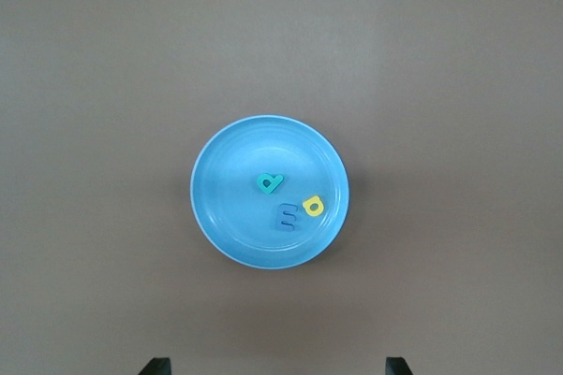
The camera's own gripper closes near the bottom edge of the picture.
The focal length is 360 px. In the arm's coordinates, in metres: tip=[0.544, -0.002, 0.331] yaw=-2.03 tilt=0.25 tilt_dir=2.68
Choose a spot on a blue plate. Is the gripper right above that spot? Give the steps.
Blue plate: at (269, 189)
Spot straight below the gripper: (294, 193)
Gap right in the image ~ -0.031 m
Gap up in the image ~ 0.007 m
Image right, in the arm's axes = (cos(yaw), sin(yaw)) = (cos(-2.03), sin(-2.03)) = (-0.443, -0.896)
Image up, in the arm's axes = (-sin(yaw), cos(yaw)) = (0.896, -0.443)
Move = gap right * image right + gap up * image up = -0.031 * (-0.443, -0.896) + 0.007 * (0.896, -0.443) = (0.020, 0.025) m
New position = tip + move = (0.544, -0.002) + (0.020, 0.025) = (0.564, 0.023) m
Length of the move = sqrt(0.020**2 + 0.025**2) = 0.032 m
Lined up (within 0.02 m)? 0.032 >= 0.02, so no
